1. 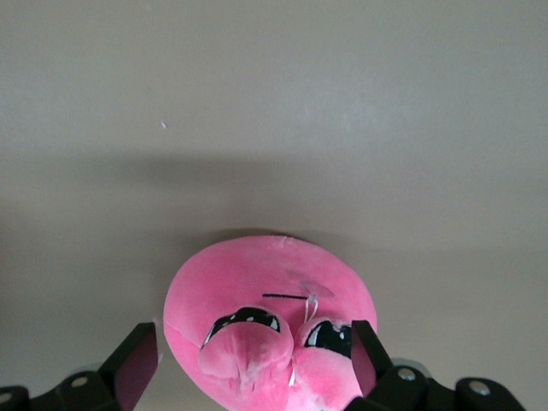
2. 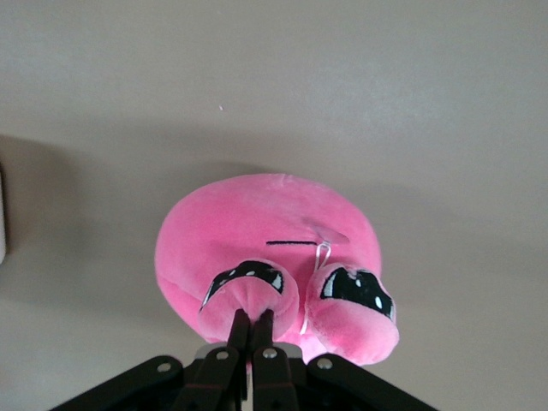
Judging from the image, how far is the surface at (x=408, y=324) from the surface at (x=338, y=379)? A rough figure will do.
About 43 centimeters.
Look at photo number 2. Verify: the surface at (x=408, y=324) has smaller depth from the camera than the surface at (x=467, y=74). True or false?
False.
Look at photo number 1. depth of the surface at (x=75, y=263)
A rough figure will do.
About 36 centimeters.
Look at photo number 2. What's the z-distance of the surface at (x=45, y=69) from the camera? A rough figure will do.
About 42 centimeters.
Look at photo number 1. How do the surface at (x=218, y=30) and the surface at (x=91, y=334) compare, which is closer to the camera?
The surface at (x=218, y=30).
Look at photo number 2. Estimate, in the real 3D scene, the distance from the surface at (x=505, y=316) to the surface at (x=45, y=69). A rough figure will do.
About 71 centimeters.
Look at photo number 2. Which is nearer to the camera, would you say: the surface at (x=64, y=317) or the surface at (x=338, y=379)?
The surface at (x=338, y=379).
